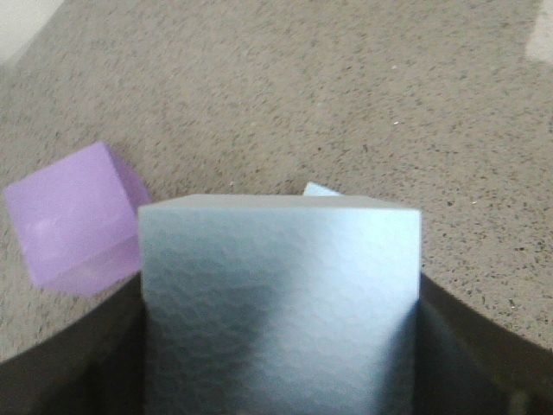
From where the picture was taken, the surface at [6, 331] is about 26.5 cm away.
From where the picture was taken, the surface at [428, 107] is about 30.4 cm away.
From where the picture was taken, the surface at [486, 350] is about 7.2 cm away.
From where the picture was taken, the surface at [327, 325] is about 9.0 cm away.
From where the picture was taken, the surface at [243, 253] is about 8.9 cm away.
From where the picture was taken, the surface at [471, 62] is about 31.4 cm away.
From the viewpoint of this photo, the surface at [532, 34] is 32.0 cm away.
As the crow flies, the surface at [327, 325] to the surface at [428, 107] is 25.0 cm.
